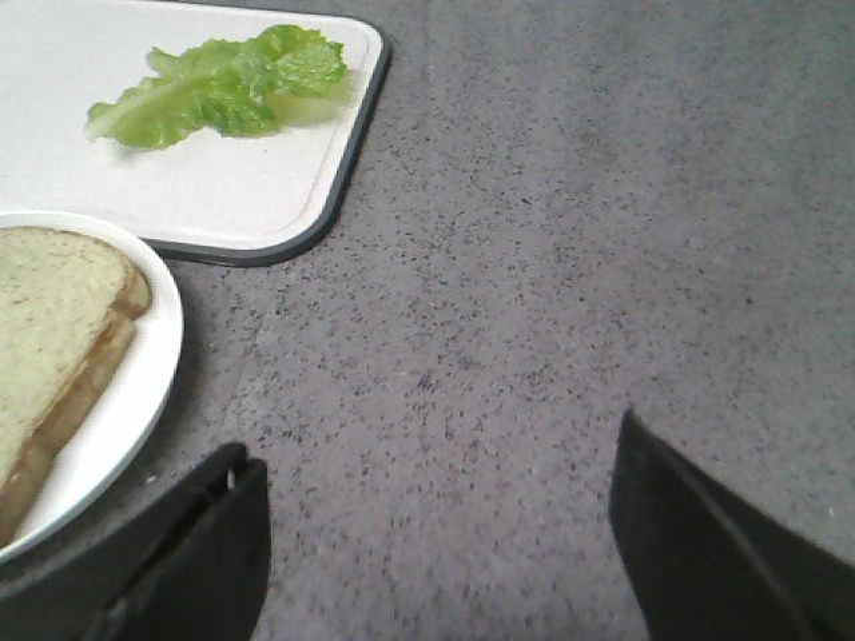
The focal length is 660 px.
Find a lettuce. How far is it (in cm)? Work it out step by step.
Location: (223, 86)
Endpoints: (89, 113), (345, 66)
Size in pixels = sqrt((345 - 89)**2 + (113 - 66)**2) = 260 px
True size ~ 14.9 cm
Depth = focal length * true size / size in pixels = 660 * 14.9 / 260 = 37.8 cm
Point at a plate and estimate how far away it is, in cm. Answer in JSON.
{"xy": [123, 417], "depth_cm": 27.2}
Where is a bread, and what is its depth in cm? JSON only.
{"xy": [72, 293], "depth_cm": 28.6}
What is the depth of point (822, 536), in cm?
25.8
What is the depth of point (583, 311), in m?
0.33
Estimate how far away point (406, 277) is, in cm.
33.8
